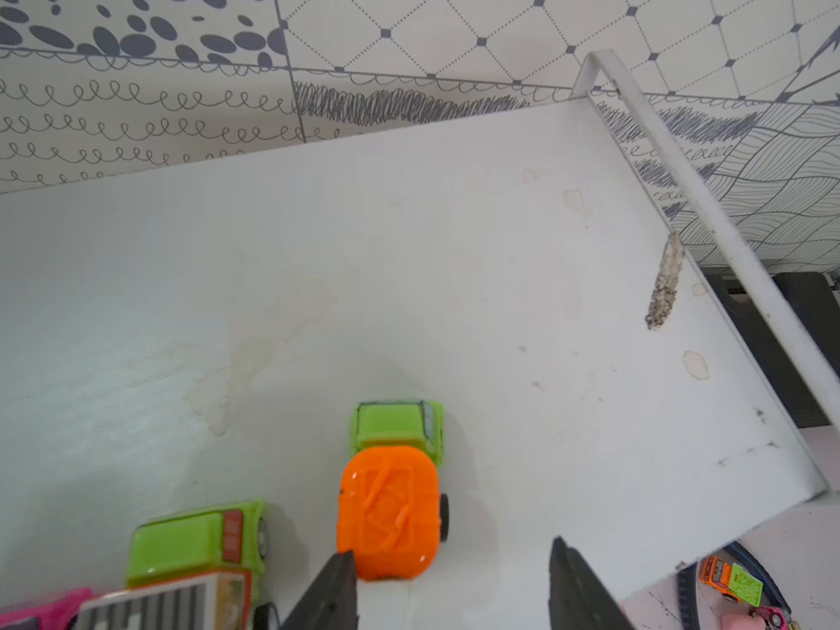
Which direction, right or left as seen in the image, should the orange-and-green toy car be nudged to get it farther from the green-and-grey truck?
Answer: right
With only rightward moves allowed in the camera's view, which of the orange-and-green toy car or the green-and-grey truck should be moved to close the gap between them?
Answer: the green-and-grey truck
